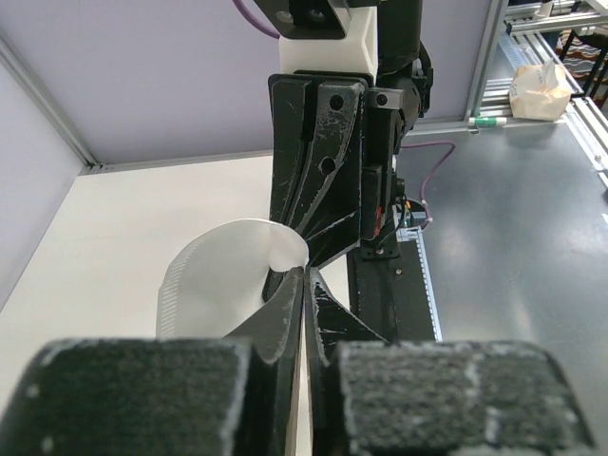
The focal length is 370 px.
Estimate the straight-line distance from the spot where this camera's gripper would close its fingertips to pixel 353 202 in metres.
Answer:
0.084

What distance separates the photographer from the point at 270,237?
0.540 ft

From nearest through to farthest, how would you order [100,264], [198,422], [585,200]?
[198,422] → [585,200] → [100,264]

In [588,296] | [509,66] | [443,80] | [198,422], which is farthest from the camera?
[509,66]

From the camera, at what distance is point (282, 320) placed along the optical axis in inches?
3.59

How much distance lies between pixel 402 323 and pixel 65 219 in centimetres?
80.8

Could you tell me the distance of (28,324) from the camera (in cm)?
71.6

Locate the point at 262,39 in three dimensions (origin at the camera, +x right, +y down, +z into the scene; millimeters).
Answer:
(-95, -407, 784)

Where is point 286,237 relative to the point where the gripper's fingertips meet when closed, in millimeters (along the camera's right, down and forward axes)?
(-7, -15, 13)

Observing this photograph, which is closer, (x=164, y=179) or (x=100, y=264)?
(x=100, y=264)

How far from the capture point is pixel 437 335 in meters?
0.590

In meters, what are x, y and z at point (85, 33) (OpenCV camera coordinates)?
(-0.474, -0.420, 0.783)

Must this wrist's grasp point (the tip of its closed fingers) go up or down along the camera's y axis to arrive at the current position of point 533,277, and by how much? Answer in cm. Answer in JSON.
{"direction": "down", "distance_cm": 6.3}

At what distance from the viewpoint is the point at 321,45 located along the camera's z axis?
7.80 inches

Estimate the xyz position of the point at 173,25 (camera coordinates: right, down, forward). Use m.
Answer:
(-0.279, -0.428, 0.765)

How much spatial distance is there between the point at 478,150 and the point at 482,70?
17.1cm

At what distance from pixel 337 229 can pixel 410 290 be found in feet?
1.511

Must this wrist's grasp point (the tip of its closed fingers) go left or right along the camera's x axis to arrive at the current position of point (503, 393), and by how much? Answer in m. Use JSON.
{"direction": "right", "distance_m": 0.019}

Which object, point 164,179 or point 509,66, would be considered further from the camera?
point 509,66

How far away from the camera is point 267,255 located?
6.69 inches

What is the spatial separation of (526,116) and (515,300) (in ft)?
1.615

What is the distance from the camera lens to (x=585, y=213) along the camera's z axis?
0.695m

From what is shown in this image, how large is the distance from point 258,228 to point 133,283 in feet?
2.222

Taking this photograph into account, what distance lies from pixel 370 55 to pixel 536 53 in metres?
1.108

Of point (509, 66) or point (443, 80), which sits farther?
point (509, 66)

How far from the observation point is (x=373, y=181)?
0.219 m

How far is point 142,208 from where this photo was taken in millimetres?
872
